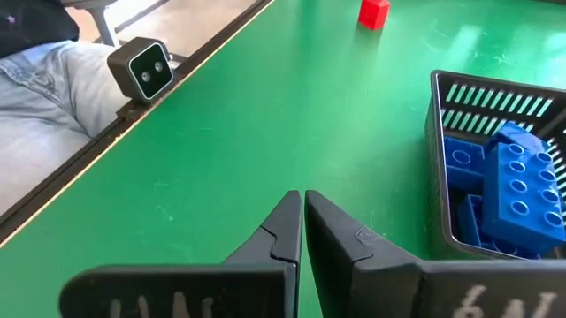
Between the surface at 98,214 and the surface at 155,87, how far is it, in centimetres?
around 13.0 centimetres

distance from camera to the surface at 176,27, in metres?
around 1.794 metres

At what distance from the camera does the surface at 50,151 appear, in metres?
around 0.474 metres

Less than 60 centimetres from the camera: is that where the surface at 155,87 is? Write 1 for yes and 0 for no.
1

